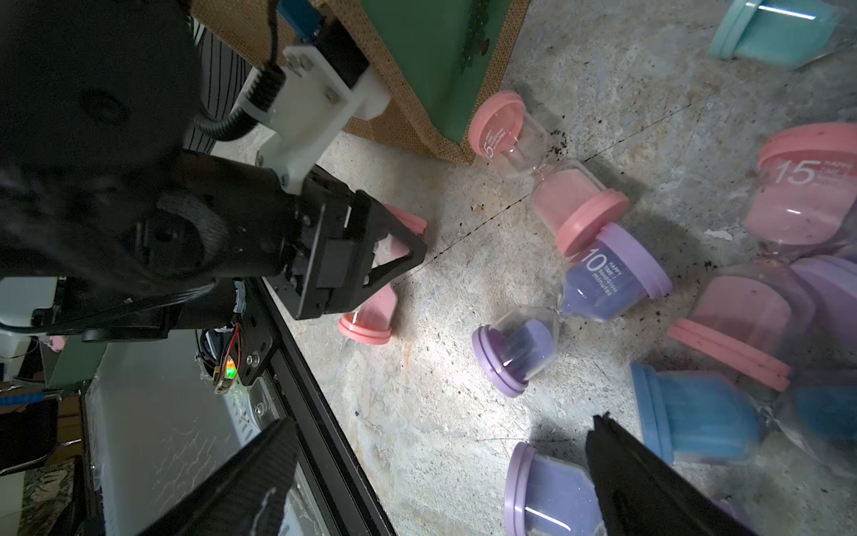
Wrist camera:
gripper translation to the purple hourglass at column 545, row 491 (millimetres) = right: 58, down: 85, forward: 31
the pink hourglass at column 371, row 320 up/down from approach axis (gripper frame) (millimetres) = down: 58
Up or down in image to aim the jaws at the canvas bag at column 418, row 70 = up
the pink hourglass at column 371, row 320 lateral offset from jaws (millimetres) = left: 54
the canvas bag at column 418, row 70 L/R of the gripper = left
